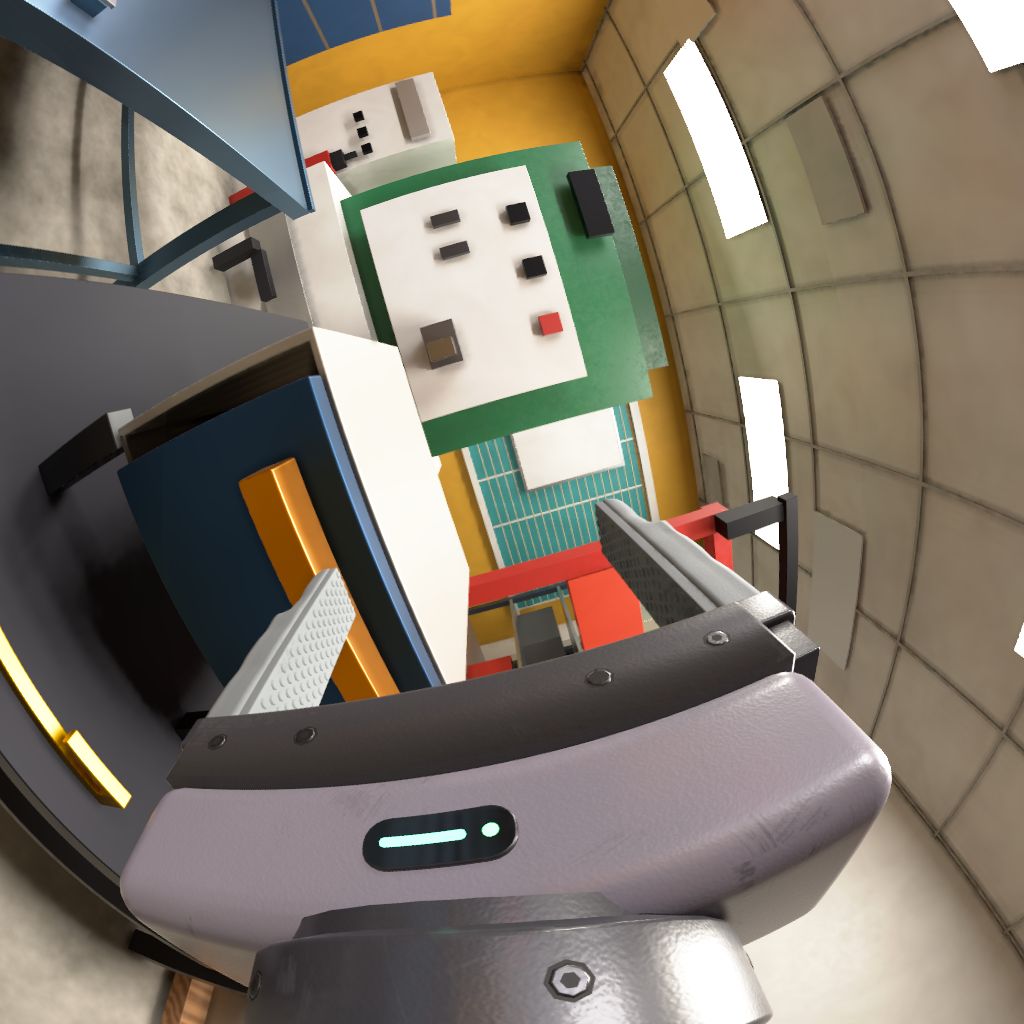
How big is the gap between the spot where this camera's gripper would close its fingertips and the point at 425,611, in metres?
0.148

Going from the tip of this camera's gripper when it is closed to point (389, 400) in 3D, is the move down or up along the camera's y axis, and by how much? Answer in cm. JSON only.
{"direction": "up", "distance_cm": 12.2}

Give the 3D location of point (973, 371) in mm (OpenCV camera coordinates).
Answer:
(2082, -634, 1160)

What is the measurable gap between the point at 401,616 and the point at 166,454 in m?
0.188

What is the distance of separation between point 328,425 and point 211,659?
0.206 metres

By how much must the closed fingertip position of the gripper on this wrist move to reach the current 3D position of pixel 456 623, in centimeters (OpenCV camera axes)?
(-3.5, 8.4, 22.3)

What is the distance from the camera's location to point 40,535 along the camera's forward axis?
0.725 ft

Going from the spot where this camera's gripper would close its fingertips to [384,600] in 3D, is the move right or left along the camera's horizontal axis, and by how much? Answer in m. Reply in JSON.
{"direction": "left", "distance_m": 0.061}

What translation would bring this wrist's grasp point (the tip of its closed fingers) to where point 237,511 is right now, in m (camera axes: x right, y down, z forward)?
(-0.152, -0.021, 0.055)

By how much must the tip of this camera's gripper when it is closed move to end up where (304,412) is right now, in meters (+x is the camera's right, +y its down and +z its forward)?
(-0.098, -0.076, 0.041)

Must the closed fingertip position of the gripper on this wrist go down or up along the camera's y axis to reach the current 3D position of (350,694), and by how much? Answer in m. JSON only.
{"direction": "down", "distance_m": 0.092}

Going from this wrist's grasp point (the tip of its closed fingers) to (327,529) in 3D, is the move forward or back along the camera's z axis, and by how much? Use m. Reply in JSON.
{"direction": "forward", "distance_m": 0.063}

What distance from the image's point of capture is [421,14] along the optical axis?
1.870 meters

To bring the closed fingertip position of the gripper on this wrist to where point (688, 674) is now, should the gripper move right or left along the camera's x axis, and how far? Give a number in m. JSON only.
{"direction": "right", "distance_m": 0.044}

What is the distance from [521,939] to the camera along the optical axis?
0.024 meters

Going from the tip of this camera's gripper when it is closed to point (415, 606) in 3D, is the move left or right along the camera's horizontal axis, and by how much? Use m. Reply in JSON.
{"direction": "left", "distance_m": 0.048}

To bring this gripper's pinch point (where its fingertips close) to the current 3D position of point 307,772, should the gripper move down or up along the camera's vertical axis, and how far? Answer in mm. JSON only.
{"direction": "down", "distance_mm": 19}

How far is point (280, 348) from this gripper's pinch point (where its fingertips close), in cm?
17.6

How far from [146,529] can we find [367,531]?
16.9cm

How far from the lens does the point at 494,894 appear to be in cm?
3.4
